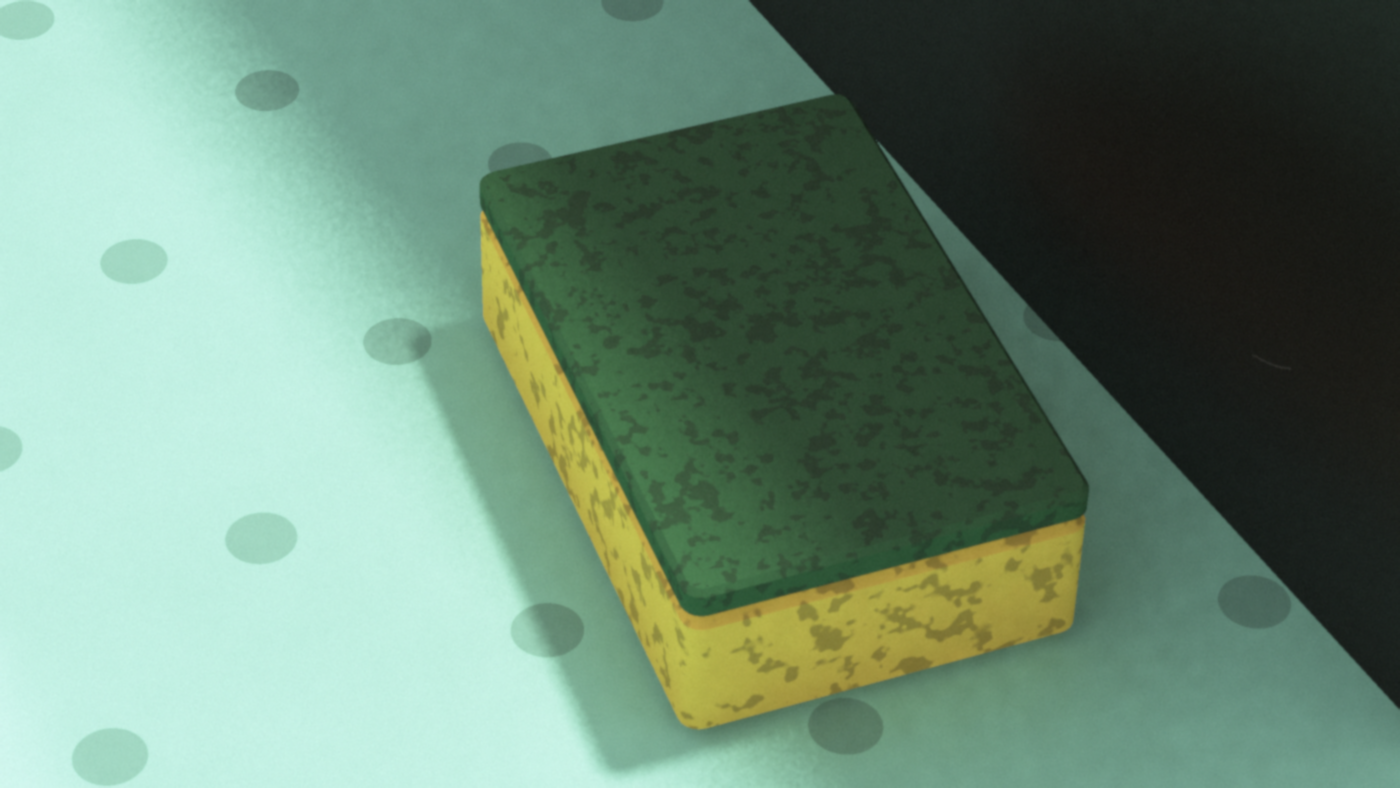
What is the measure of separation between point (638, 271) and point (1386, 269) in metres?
0.12

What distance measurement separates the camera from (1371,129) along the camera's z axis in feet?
1.85

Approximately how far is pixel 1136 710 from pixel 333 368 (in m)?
0.15

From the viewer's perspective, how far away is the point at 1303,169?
0.58m

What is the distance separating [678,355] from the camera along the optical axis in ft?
2.04

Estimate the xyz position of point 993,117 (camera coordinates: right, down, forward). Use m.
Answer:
(0.049, -0.046, 0.667)

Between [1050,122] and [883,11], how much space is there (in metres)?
0.05

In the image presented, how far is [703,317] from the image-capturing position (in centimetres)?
62.8

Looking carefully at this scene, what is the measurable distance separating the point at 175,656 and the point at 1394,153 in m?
0.20

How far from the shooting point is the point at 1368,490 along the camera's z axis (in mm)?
600

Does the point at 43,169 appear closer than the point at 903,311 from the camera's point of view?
No

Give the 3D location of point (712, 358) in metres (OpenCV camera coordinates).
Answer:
(0.002, -0.006, 0.621)

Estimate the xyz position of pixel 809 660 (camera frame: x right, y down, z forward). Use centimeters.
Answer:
(1.7, 4.1, 60.4)

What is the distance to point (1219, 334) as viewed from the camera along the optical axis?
62.4 cm

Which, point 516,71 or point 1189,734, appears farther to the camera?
point 516,71

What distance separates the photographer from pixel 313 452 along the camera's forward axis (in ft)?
2.13

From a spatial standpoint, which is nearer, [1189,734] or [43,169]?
[1189,734]

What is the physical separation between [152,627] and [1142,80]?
177 millimetres

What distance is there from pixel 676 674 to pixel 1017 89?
121 mm

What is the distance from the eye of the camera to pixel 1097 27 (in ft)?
2.05

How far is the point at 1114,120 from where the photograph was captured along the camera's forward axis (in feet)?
2.07
